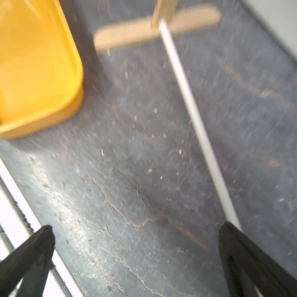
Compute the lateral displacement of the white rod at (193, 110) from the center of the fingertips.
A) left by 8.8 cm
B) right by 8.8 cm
B) right by 8.8 cm

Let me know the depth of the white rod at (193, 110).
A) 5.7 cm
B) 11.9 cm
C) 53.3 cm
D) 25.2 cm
D) 25.2 cm

